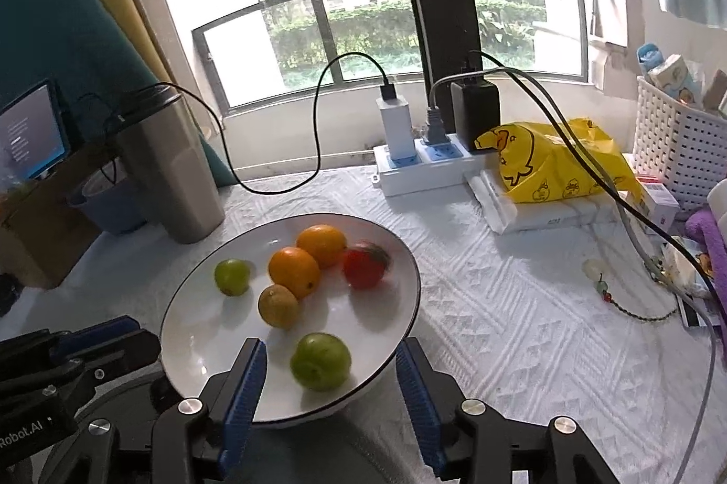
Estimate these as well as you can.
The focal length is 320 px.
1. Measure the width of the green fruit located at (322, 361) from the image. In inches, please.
~1.2 inches.
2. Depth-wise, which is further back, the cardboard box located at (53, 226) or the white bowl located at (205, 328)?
The cardboard box.
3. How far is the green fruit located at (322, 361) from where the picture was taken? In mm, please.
~155 millimetres.
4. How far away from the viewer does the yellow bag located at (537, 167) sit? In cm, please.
~19.9 centimetres.
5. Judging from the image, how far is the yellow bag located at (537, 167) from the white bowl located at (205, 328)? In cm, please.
~27.7 centimetres.
